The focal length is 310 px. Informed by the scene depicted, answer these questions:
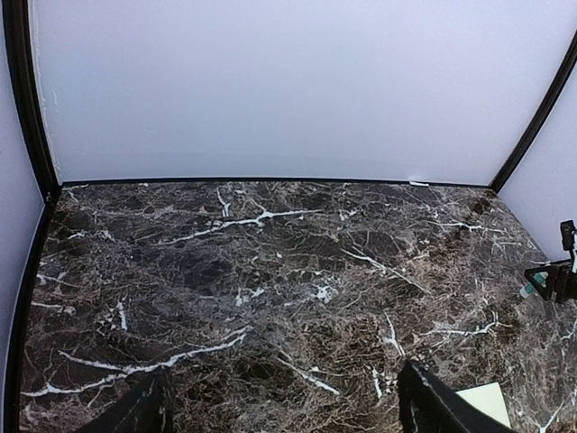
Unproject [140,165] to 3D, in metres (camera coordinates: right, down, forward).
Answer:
(-0.248, -0.092, 0.503)

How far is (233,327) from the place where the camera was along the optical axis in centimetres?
35.3

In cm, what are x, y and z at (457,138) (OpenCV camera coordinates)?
(43.8, -19.7, 66.5)

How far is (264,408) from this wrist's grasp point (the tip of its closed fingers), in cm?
24.9

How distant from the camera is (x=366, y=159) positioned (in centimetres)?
63.7

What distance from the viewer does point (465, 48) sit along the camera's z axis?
1.608 ft

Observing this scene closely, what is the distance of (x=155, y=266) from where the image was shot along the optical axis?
0.387 meters

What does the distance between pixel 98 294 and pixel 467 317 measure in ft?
1.813

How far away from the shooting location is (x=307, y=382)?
1.054 feet

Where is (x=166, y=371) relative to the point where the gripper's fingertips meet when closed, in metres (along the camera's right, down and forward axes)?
(-0.128, 0.113, 0.203)

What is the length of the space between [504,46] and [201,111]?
0.670 meters

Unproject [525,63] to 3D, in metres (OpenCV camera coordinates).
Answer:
(0.615, -0.389, 0.541)

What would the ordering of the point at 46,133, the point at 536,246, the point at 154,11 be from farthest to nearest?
the point at 536,246, the point at 46,133, the point at 154,11

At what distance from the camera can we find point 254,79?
0.457 meters

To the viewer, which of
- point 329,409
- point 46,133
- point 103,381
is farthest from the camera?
point 46,133

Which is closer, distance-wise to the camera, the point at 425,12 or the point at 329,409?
the point at 329,409

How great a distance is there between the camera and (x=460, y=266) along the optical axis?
0.521 m

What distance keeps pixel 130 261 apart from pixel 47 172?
247mm

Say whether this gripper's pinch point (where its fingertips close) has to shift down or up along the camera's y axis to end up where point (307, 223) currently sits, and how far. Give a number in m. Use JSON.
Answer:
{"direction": "up", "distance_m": 0.045}

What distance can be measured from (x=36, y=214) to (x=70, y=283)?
0.190 metres

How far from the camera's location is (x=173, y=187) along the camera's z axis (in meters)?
0.505

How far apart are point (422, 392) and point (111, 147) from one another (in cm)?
53.7

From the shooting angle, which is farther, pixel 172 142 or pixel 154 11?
pixel 172 142

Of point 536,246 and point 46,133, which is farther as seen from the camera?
point 536,246

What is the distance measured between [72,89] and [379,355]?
58.4 centimetres

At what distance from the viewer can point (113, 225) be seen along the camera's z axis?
417 millimetres

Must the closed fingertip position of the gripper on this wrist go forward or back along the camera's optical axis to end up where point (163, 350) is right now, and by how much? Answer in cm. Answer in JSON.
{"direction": "forward", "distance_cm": 21.9}
